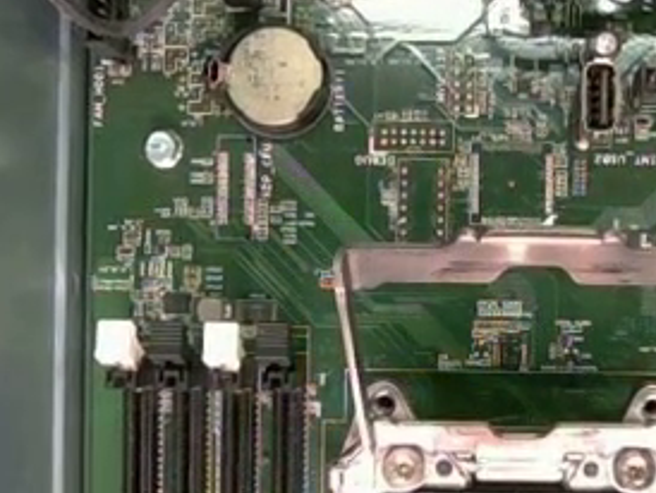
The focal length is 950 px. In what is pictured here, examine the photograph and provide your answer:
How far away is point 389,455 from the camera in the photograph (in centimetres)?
18.8

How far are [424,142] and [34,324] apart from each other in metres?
0.085

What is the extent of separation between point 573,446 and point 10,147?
119mm

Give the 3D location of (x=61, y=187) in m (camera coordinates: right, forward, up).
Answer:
(-0.053, 0.202, 0.011)

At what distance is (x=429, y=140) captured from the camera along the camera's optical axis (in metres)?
0.197

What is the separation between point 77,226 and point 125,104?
0.089 ft

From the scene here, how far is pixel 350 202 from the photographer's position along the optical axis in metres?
0.199

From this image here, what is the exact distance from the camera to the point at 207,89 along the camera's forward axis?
204mm

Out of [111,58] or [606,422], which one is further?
[111,58]

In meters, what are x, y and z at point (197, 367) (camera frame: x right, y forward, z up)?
(-0.025, 0.193, -0.024)

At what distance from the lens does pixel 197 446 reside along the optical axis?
0.646 feet

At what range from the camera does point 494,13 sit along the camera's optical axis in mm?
197

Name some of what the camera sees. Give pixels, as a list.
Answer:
- cpu cover [532, 259]

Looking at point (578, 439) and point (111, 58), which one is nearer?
point (578, 439)

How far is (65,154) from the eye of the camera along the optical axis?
8.02 inches

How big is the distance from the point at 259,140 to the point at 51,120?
0.041 metres

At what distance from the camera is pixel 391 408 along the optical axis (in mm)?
185
